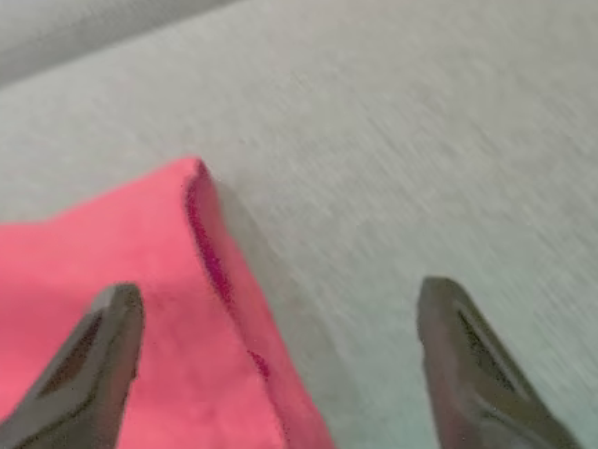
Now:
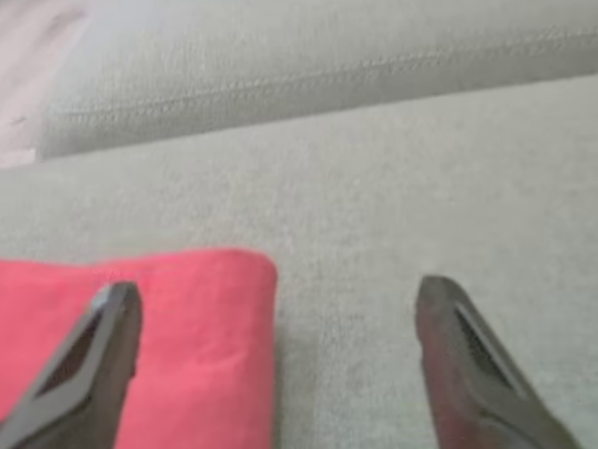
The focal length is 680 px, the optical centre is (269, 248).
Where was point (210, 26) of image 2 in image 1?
out of view
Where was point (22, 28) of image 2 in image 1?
out of view
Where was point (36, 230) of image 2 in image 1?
out of view
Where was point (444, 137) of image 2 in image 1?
[86, 94]
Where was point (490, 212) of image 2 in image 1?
[108, 166]
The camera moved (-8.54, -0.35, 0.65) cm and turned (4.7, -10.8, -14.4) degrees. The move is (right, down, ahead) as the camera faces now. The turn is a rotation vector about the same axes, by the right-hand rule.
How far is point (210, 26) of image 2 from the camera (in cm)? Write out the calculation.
In image 1: out of view, so can't triangulate
Depth by eye ~ 54.3 cm
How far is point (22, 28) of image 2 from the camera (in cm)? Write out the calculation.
In image 1: out of view, so can't triangulate
Depth by eye ~ 192.6 cm
